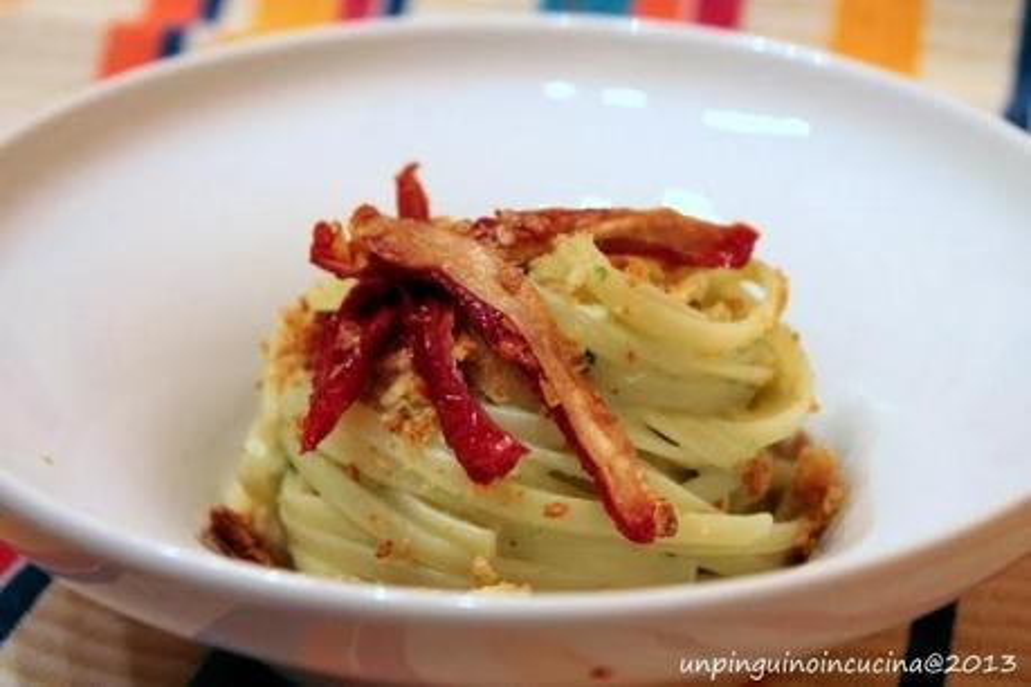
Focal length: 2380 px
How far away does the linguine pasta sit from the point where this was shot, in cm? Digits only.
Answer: 35.5
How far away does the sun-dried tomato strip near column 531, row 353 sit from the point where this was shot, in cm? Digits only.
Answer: 35.1
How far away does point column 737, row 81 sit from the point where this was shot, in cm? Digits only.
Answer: 45.0
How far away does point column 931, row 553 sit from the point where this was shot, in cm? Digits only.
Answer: 30.7
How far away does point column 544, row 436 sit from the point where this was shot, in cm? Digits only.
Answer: 36.0
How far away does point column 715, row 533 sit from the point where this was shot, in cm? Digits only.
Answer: 35.7
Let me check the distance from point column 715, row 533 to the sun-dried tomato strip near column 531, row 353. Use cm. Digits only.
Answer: 3.9
